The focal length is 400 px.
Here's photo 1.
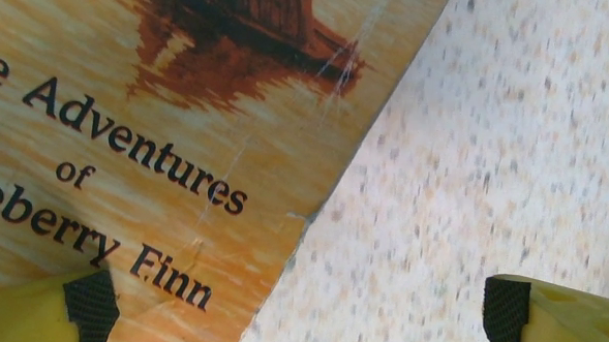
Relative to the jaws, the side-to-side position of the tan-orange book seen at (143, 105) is three centimetres to the left.
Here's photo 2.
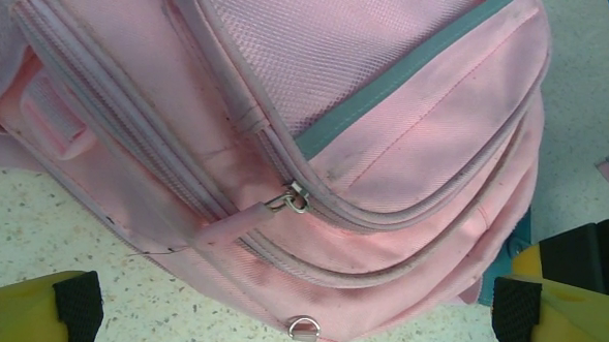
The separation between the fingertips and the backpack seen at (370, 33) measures thirteen centimetres.
